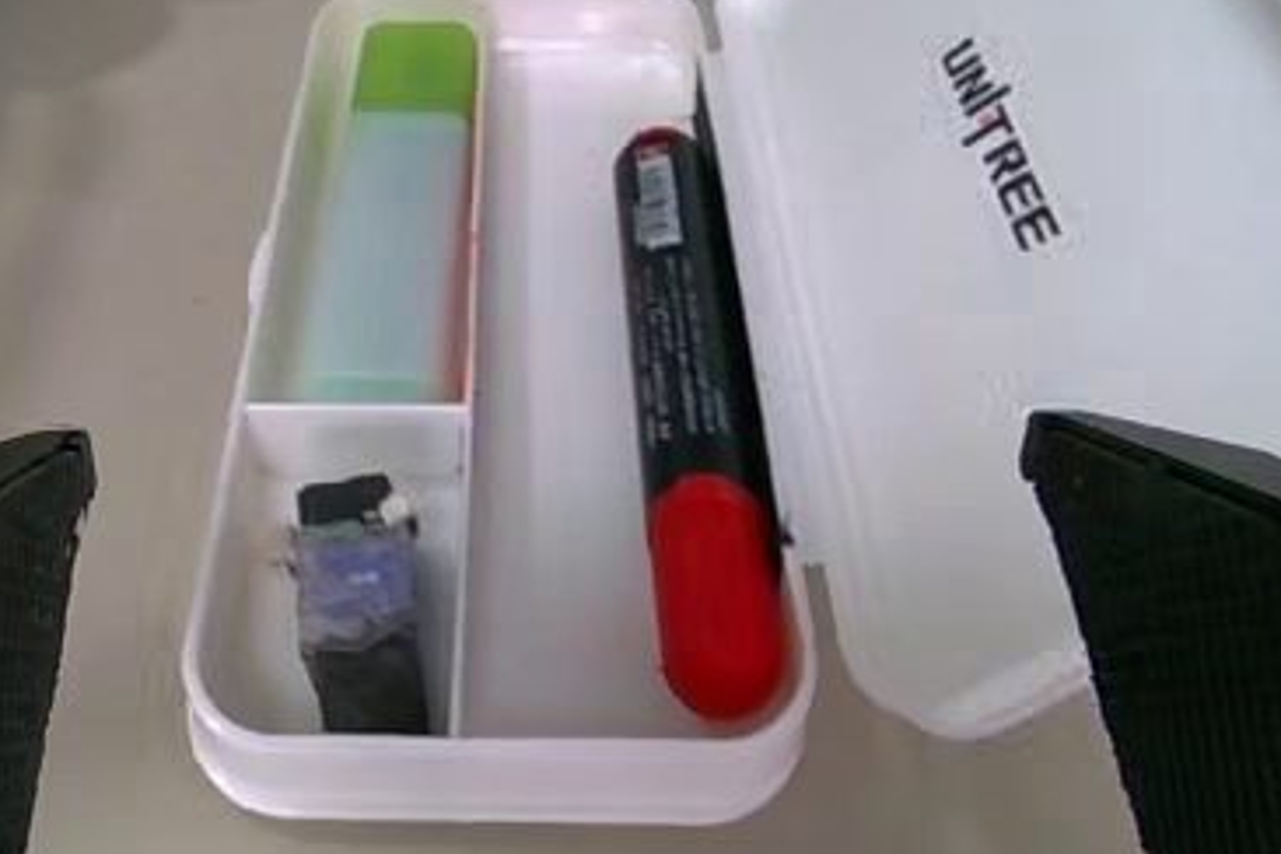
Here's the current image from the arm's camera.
For my lab report, what is the width of the green highlighter?
Answer: 2.9 centimetres.
Which sits closer to the camera, the red marker or the green highlighter, in this frame?
Answer: The red marker.
Quick check: width of the red marker?
Answer: 2.0 centimetres.
